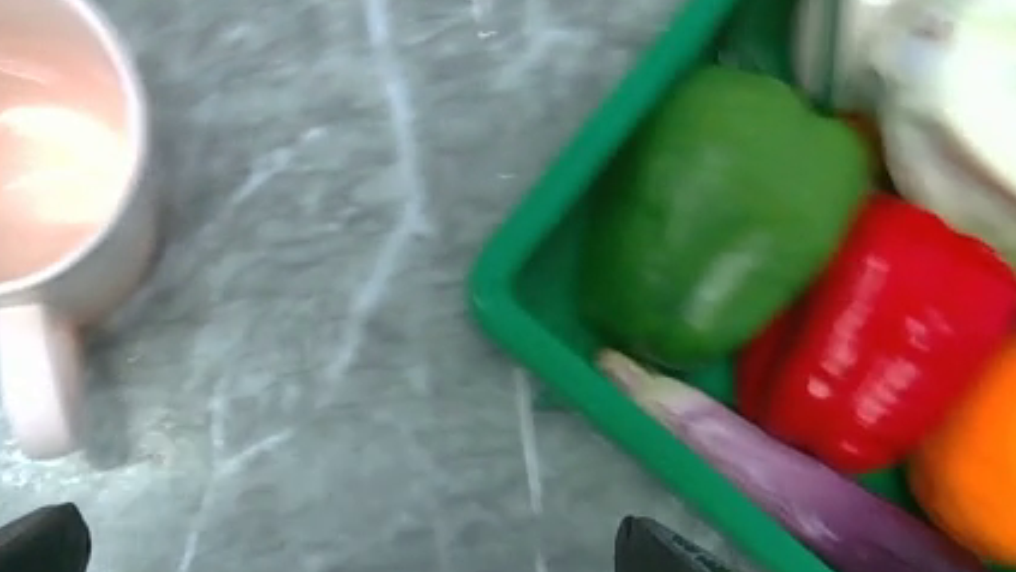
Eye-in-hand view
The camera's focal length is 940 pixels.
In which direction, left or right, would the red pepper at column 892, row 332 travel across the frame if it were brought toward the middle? left
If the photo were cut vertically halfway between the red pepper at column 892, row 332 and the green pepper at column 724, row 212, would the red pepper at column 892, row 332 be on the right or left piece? right
